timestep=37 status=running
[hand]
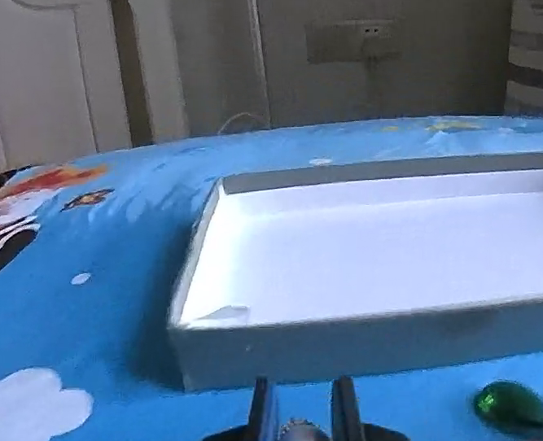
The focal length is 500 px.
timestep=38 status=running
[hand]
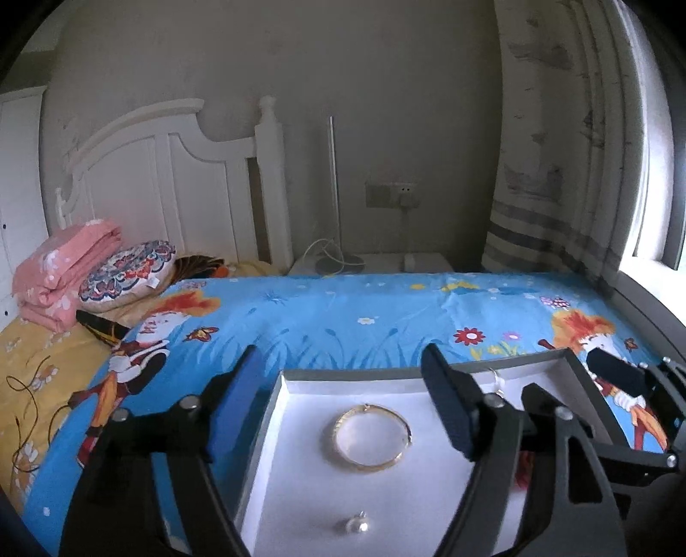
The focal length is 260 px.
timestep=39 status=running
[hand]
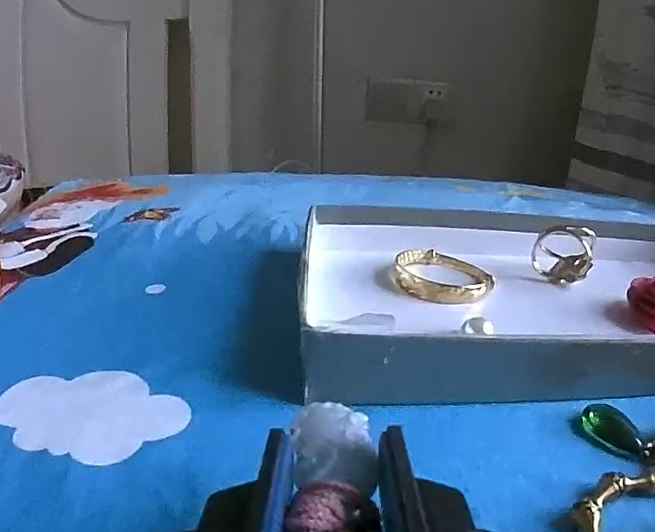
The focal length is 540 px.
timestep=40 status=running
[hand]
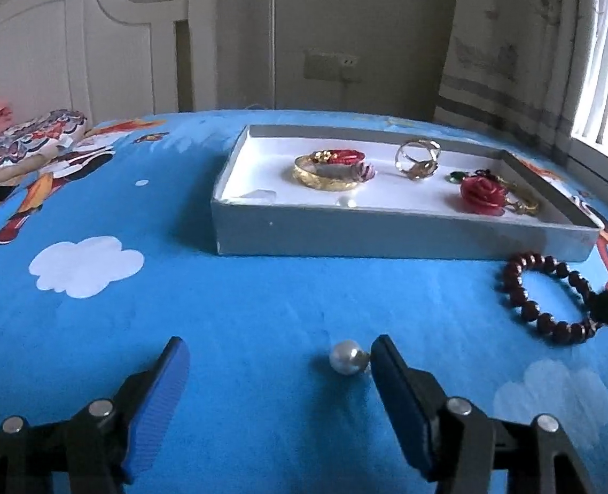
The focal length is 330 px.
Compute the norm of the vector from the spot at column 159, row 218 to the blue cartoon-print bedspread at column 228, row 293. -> 3.8 inches
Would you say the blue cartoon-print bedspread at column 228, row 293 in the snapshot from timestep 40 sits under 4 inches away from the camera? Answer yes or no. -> no
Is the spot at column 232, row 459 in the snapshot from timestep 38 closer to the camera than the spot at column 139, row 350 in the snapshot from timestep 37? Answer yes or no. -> yes
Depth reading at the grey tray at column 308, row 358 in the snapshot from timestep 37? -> 7.6 inches
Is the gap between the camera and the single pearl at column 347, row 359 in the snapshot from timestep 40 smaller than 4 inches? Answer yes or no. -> no
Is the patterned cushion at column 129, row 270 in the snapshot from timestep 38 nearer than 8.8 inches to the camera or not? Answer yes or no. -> no
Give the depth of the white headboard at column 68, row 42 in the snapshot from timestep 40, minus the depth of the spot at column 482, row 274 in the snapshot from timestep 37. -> 18.4 inches
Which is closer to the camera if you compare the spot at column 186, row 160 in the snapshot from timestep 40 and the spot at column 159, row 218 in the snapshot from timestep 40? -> the spot at column 159, row 218 in the snapshot from timestep 40
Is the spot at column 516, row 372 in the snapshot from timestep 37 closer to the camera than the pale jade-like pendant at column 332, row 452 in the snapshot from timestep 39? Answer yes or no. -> no
